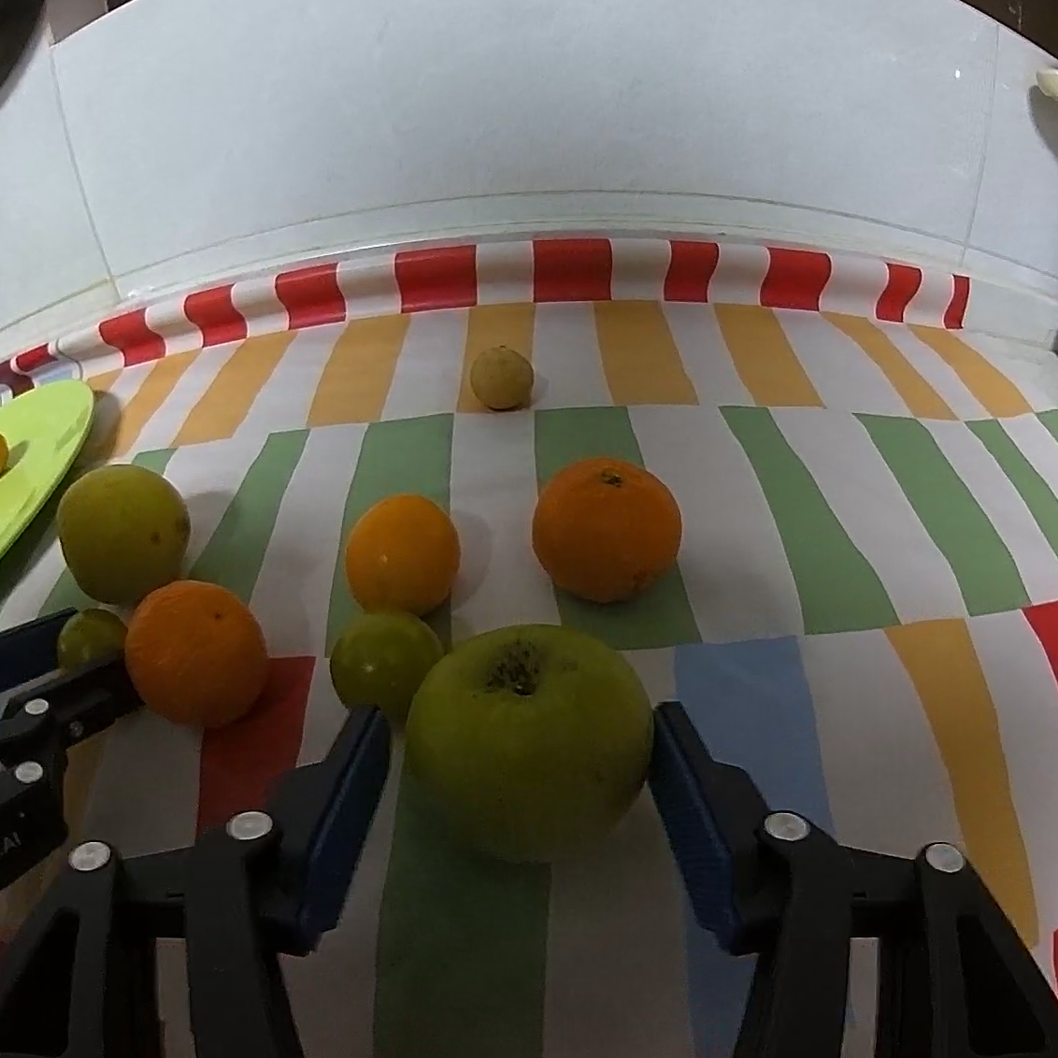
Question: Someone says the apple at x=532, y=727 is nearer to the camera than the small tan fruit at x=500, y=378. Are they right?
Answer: Yes

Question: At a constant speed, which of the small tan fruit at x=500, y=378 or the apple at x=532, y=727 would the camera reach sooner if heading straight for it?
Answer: The apple

